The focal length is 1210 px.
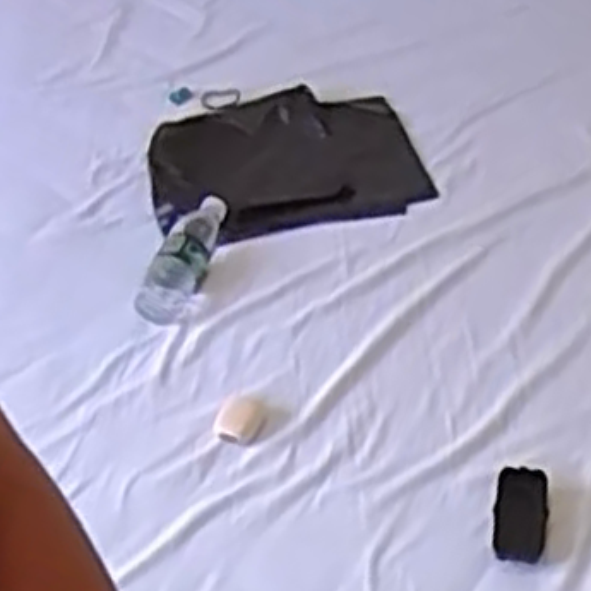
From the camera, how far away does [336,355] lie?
4.918ft

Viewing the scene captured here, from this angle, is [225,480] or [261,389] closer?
[225,480]

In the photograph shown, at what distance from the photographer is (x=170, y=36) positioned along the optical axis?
7.478ft

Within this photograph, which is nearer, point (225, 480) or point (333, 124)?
point (225, 480)

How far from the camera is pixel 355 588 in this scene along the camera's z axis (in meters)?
1.211

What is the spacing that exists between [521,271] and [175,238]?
471 mm

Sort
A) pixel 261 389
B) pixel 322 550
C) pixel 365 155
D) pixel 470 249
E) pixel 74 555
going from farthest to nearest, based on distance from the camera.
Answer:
pixel 365 155
pixel 470 249
pixel 261 389
pixel 322 550
pixel 74 555

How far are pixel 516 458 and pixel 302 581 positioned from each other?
0.268m

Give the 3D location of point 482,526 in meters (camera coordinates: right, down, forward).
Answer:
(0.194, 0.240, 1.236)

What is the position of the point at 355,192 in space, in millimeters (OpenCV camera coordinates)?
(87, -146, 1773)

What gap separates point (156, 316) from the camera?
159.2 cm

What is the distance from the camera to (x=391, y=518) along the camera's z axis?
1.272 m

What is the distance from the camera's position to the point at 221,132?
1.949 meters

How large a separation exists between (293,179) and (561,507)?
76.1 centimetres

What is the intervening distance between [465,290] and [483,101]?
567 mm

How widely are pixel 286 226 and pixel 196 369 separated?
0.972ft

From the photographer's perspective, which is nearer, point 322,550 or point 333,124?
point 322,550

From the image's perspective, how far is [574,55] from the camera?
6.812 feet

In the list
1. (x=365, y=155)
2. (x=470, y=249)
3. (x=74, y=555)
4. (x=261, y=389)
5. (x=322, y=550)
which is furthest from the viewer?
(x=365, y=155)

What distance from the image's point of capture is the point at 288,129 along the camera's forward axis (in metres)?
1.946

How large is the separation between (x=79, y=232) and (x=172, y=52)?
543 millimetres

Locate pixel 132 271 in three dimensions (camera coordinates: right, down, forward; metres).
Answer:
(-0.228, -0.032, 1.726)

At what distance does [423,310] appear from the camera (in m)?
1.560
